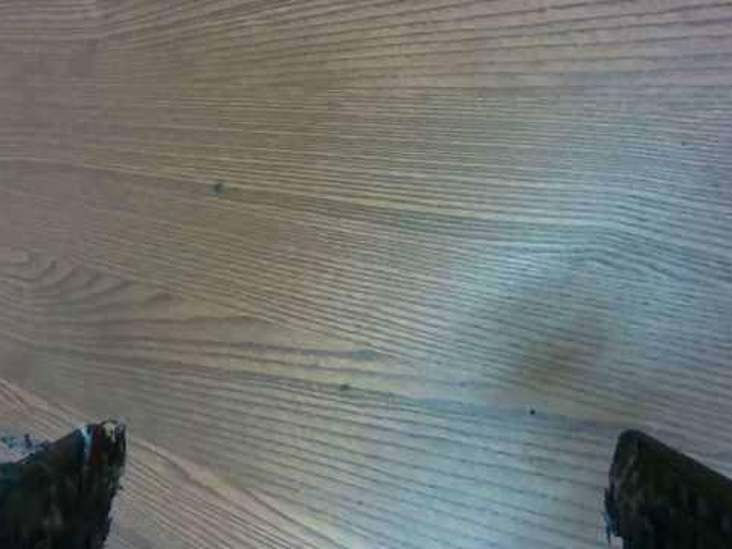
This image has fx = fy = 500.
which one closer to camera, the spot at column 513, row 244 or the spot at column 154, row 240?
the spot at column 513, row 244
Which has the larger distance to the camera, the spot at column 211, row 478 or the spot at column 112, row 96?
the spot at column 112, row 96
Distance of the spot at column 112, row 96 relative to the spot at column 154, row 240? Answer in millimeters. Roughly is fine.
145 mm
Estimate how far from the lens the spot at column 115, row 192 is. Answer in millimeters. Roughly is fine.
430 mm
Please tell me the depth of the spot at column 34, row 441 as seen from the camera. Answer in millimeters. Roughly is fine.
449 mm
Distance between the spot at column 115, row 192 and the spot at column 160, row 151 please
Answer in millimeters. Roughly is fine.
59 mm
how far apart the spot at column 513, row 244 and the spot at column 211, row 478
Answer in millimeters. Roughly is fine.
274 mm
